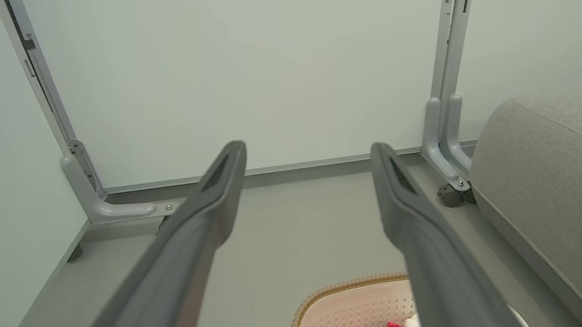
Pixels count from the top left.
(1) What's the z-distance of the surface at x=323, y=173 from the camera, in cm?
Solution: 100.9 centimeters.
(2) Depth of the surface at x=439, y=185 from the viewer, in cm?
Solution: 90.2 centimeters.
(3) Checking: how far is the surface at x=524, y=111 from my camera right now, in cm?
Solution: 57.9 centimeters.
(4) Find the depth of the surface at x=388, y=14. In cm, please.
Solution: 73.4 centimeters.
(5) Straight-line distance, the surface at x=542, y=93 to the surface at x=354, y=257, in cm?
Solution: 51.5 centimeters.
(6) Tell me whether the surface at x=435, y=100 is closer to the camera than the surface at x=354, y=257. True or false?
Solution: False.
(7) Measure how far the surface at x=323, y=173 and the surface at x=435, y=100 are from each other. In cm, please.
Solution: 39.7 centimeters.
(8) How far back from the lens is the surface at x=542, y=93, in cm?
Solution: 58.0 centimeters.
